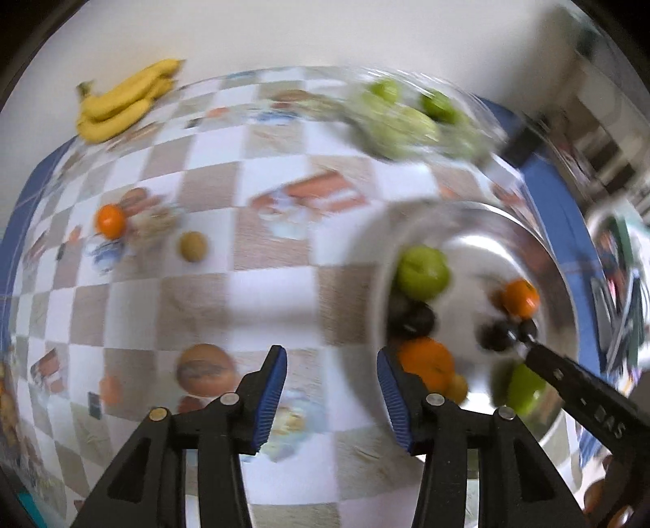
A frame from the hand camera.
Q1. Tell me the distance from the viewpoint to pixel [186, 255]. Report lengths in cm. Round it. Leave out the unit.
A1. 17

Q2. How far is pixel [374, 89] from where the picture was taken, in cm? Round it. Leave out the unit.
A2. 23

Q3. Measure the straight-line distance from pixel [293, 177] to pixel [186, 255]. Report lengths in cm. Round it. Leave out the unit.
A3. 12

